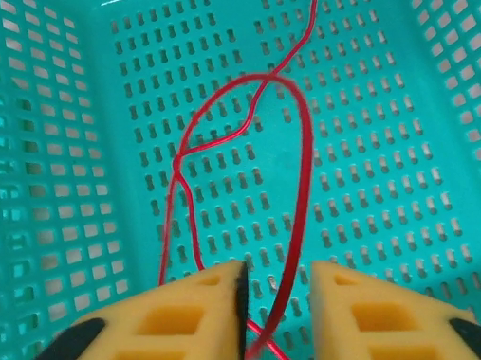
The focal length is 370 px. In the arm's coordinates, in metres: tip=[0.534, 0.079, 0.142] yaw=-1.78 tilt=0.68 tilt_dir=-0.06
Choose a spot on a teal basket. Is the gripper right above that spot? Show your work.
Teal basket: at (117, 13)
Spot straight below the gripper: (301, 247)
Gap right in the image ~ -0.117 m
Gap up in the image ~ 0.147 m
Image right, in the arm's axes = (cos(yaw), sin(yaw)) = (cos(-1.78), sin(-1.78)) = (-0.208, -0.978)
Image up, in the arm's axes = (-sin(yaw), cos(yaw)) = (0.978, -0.208)
Move = gap right * image right + gap up * image up = -0.117 * (-0.208, -0.978) + 0.147 * (0.978, -0.208) = (0.168, 0.084) m
Target = tip + move = (0.534, 0.079) + (0.168, 0.084) = (0.702, 0.163) m
Length of the move = sqrt(0.168**2 + 0.084**2) = 0.188 m
Lined up (within 0.02 m)? 0.188 >= 0.02, so no
